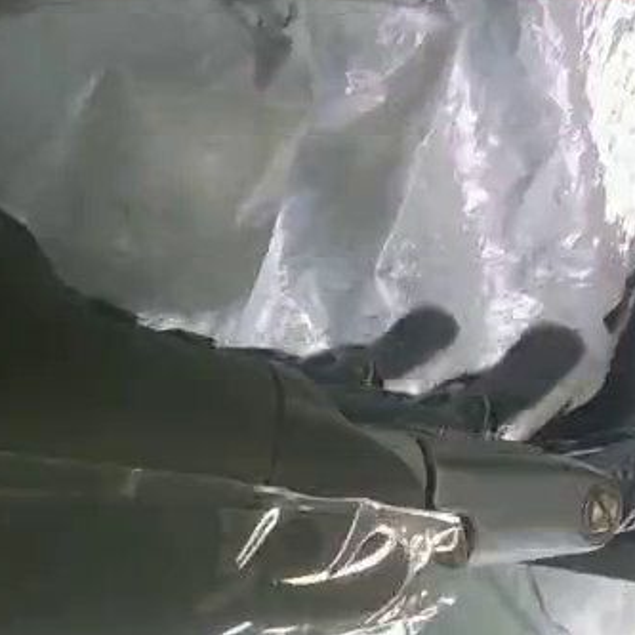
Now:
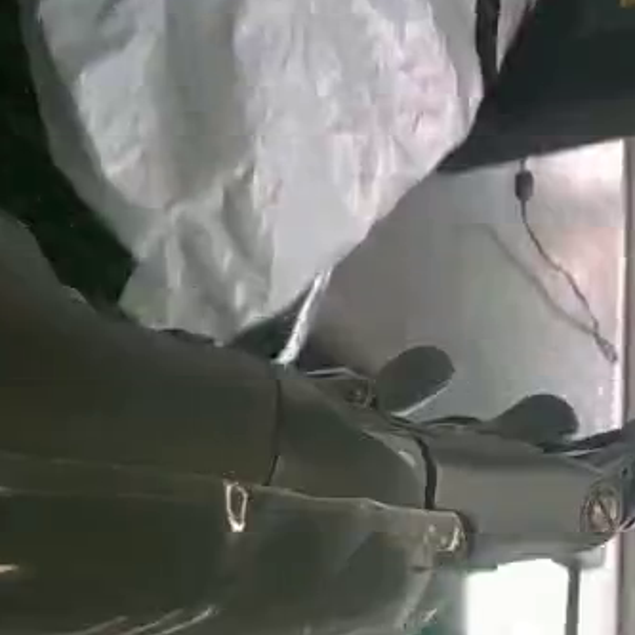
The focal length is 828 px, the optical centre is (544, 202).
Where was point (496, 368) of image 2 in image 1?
out of view
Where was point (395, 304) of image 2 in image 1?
out of view
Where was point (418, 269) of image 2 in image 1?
out of view
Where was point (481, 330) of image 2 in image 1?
out of view
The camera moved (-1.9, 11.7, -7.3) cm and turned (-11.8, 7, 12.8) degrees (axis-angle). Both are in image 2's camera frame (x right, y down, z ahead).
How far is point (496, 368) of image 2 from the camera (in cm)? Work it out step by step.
In image 1: out of view, so can't triangulate
Depth by eye: about 57.0 cm
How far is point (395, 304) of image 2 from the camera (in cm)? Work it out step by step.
In image 1: out of view, so can't triangulate
Depth by eye: about 44.8 cm
